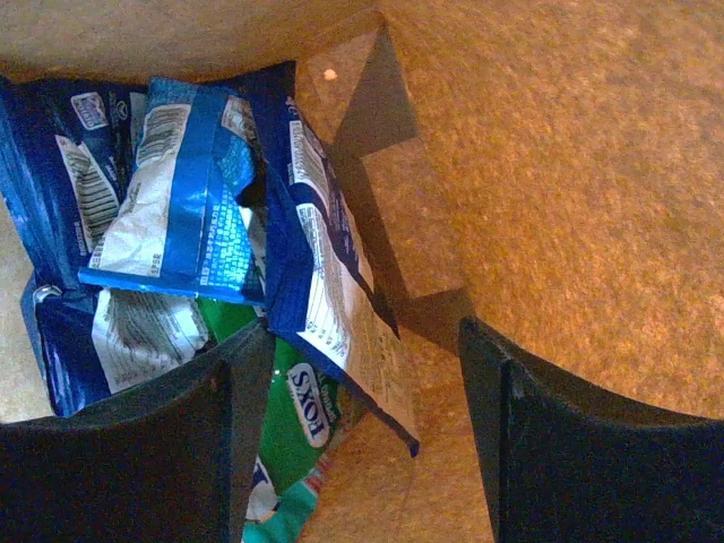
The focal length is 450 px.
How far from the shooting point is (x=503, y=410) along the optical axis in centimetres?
10.0

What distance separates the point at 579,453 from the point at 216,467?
0.07m

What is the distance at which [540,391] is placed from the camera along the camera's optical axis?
0.271 feet

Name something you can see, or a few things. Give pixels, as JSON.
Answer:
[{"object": "green packet", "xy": [296, 422]}]

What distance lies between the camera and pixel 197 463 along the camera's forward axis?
0.08 meters

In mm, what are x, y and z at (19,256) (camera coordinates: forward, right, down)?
(192, -153, -9)

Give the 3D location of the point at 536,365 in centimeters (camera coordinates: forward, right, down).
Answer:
(9.8, 3.7, 2.0)

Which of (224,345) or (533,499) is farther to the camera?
(224,345)

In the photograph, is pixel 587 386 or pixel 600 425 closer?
pixel 600 425

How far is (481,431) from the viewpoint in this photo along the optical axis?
0.12 meters

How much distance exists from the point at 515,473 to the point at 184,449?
0.07 m

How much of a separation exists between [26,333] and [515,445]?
0.670ft

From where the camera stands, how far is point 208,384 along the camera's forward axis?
0.295 feet

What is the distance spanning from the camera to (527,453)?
0.09 metres

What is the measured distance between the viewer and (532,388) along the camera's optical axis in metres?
0.09

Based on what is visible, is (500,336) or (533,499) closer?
(533,499)

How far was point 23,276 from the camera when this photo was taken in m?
0.19
